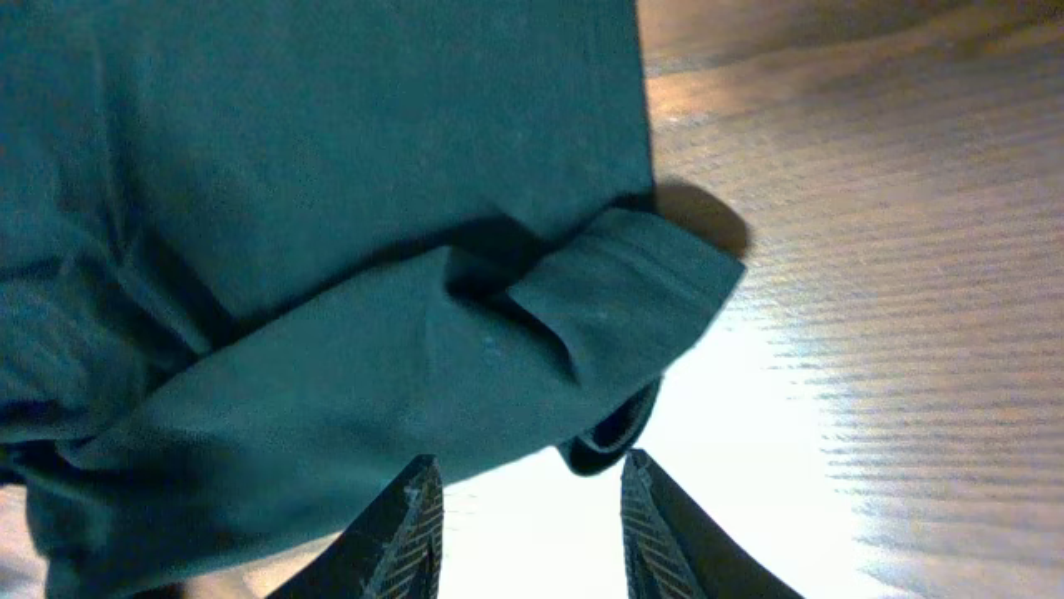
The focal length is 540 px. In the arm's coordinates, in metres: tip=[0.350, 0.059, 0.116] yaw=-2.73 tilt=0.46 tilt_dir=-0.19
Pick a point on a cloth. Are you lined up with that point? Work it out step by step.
Cloth: at (344, 275)
Going straight down, the gripper lands at: (647, 343)
Offset right in the picture: about -0.149 m
Offset up in the picture: about 0.015 m
Picture right, in the arm's axes = (cos(yaw), sin(yaw)) = (cos(-2.73), sin(-2.73)) = (-0.916, -0.400)
Picture up, in the arm's axes = (-sin(yaw), cos(yaw)) = (0.400, -0.916)
Move = offset right * picture right + offset up * picture up = -0.149 * (-0.916, -0.400) + 0.015 * (0.400, -0.916) = (0.142, 0.046) m
Goal = tip + move = (0.350, 0.059) + (0.142, 0.046) = (0.492, 0.105) m
Distance to move = sqrt(0.142^2 + 0.046^2) = 0.149 m
Lined up (within 0.02 m)? 0.149 >= 0.02, so no
